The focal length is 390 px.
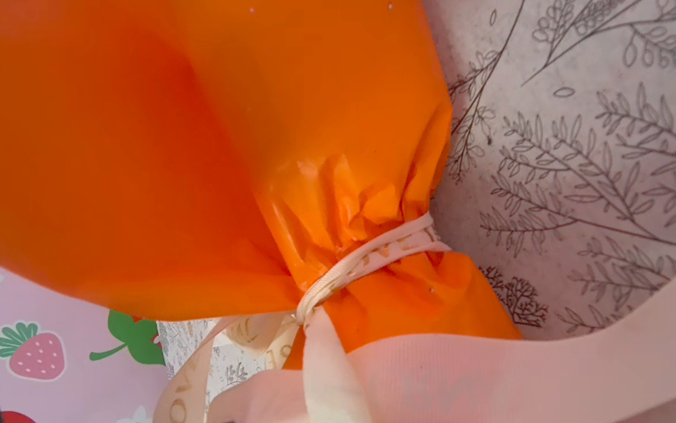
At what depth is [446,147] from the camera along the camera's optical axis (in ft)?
0.418

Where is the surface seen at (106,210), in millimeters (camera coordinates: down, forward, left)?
(1, 130, 70)

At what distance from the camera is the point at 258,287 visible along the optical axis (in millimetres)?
132

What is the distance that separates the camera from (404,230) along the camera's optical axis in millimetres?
124

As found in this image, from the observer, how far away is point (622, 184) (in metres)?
0.095

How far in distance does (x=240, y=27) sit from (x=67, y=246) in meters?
0.077

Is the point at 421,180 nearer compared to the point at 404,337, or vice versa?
the point at 404,337

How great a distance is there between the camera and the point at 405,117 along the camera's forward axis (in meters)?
0.118

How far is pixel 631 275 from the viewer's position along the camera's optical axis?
0.094 m

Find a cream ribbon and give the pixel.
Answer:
[619,371]

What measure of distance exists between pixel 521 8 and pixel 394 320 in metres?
0.094

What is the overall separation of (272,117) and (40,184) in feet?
0.226

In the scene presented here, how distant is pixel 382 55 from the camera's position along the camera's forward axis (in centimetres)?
11.8

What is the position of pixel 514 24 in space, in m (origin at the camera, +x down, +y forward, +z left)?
(-0.053, 0.117, -0.055)

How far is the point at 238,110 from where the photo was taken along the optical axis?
4.90 inches

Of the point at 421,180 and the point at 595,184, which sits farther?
the point at 421,180

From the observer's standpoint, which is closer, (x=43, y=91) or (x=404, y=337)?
(x=404, y=337)

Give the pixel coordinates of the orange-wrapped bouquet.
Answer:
(114, 114)

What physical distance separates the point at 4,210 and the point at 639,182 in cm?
16.9
